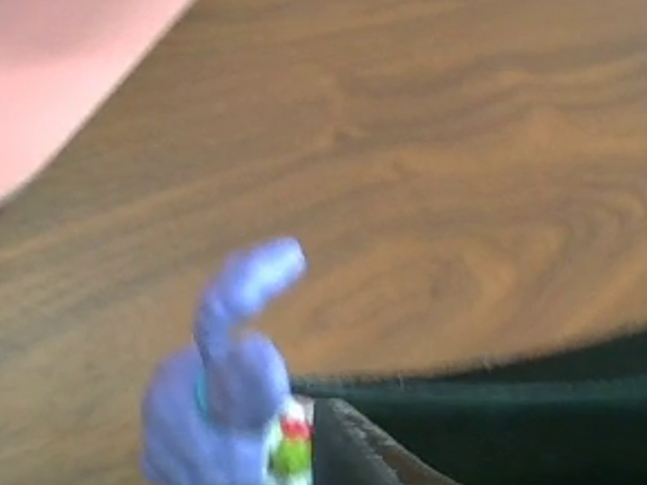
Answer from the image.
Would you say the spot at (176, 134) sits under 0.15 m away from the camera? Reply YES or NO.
NO
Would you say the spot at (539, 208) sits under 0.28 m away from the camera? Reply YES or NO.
NO
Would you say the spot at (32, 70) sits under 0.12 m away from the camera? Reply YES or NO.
NO
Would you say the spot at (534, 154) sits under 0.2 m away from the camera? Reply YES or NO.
NO
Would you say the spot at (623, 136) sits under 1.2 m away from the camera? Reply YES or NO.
YES
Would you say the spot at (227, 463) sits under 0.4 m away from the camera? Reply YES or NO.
YES
